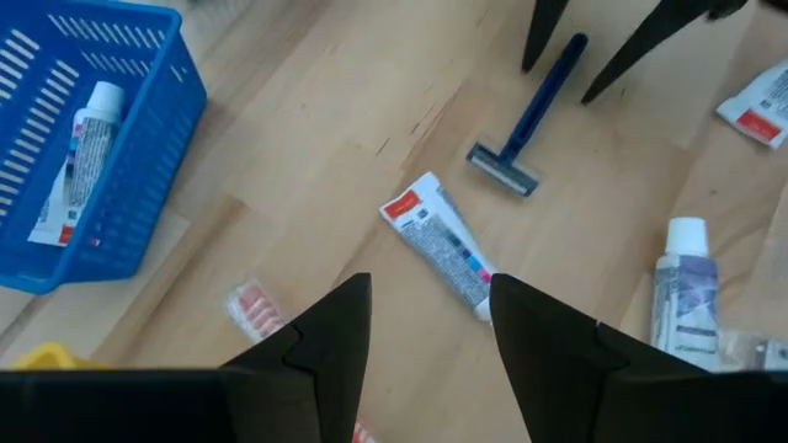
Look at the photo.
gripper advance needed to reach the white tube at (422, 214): 11.0cm
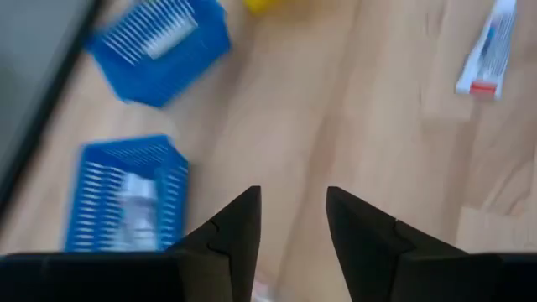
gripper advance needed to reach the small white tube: 16.9cm
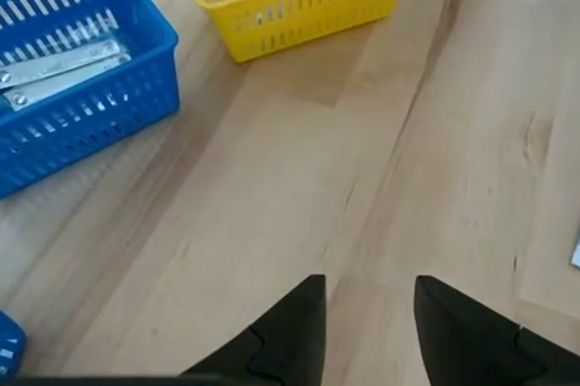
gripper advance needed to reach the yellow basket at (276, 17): 20.2cm
